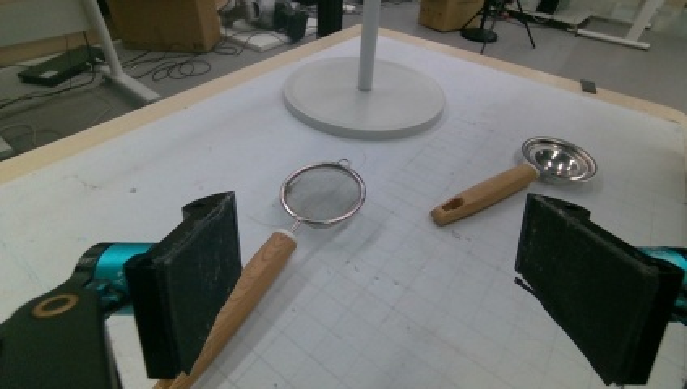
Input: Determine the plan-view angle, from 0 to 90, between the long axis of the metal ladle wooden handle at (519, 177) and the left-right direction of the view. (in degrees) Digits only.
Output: 30
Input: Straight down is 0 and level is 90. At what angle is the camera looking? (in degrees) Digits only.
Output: 48
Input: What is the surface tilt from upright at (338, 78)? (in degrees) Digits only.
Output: 89
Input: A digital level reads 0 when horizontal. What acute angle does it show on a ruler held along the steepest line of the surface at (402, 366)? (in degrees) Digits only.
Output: 0
